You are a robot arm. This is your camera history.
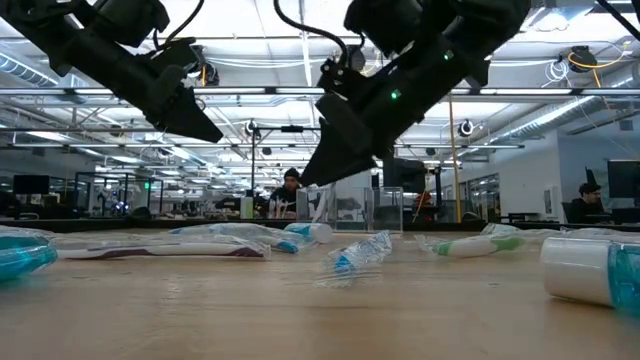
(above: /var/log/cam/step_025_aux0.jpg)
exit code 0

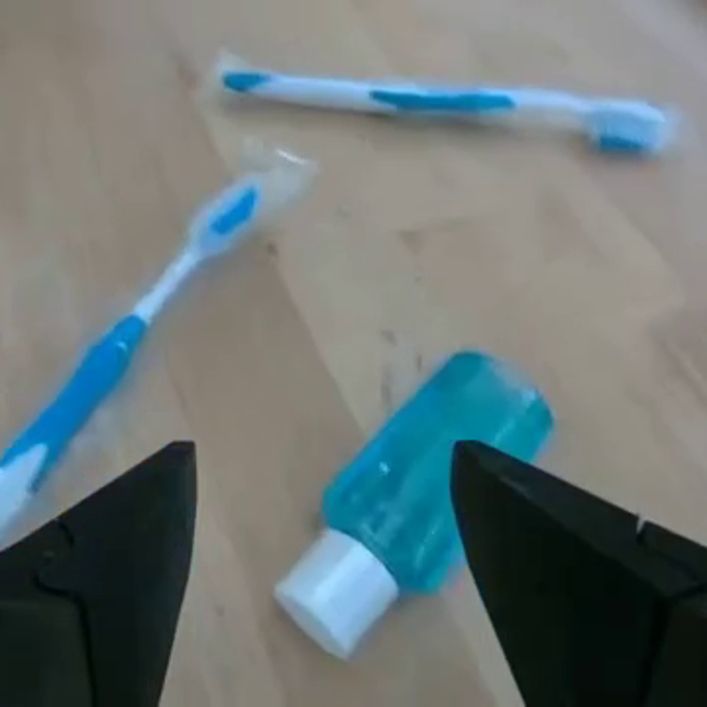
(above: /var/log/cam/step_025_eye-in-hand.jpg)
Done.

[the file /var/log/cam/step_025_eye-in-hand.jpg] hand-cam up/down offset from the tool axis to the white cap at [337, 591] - down: 47 mm
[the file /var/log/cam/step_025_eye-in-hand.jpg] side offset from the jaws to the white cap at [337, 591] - right: 7 mm
